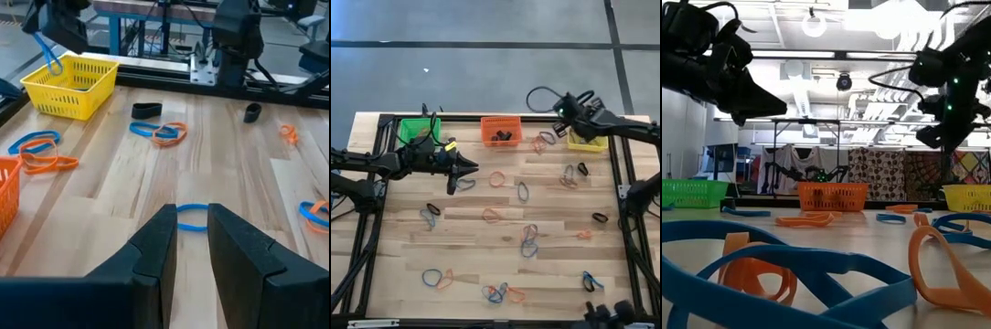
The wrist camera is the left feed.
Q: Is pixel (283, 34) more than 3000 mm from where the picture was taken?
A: Yes.
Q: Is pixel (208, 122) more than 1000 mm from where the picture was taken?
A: No.
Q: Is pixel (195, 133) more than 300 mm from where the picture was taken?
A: Yes.
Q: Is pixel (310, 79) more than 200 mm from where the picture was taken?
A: Yes.
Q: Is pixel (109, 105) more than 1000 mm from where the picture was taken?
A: No.
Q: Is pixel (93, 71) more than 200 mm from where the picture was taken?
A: Yes.
